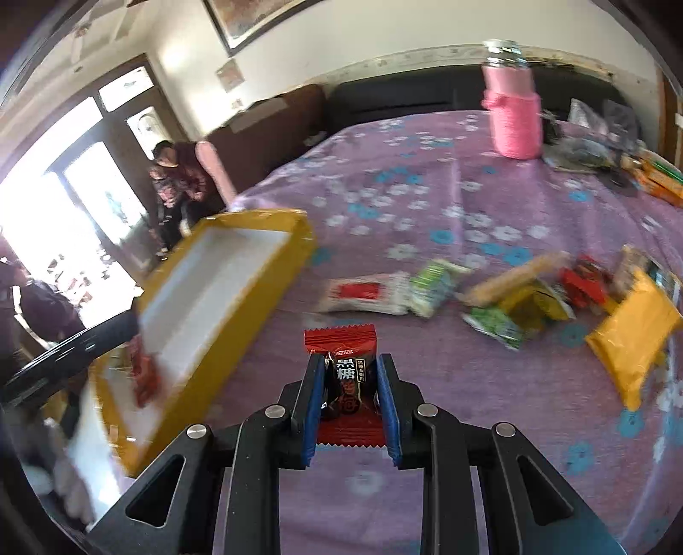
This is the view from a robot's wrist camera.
Q1. quick q: point (300, 424) farther from cam than point (238, 399)? Answer yes or no.
A1. no

Q2. For this image, determine the depth of point (531, 302). Answer in centimetres. Answer in a sentence.
A2. Relative to the camera, point (531, 302) sits at a depth of 13.6 centimetres.

Q3. What's the straight distance from point (300, 424) over to point (333, 278) (centimetres)? Answer in a sentence.
A3. From point (300, 424) to point (333, 278) it is 16.9 centimetres.

Q4. depth of point (333, 278)
Answer in centimetres. Answer in a sentence.
A4. Judging by eye, point (333, 278) is 23.3 centimetres from the camera.

Q5. Work out how far point (340, 178) is from the camera's viewpoint. Answer in centimetres. Answer in a sentence.
A5. Along the camera's viewing axis, point (340, 178) is 34.7 centimetres out.

Q6. Which is the far one, point (356, 80) or point (194, 225)? Answer in a sentence.
A6. Between point (356, 80) and point (194, 225), the one lying at greater depth is point (194, 225).

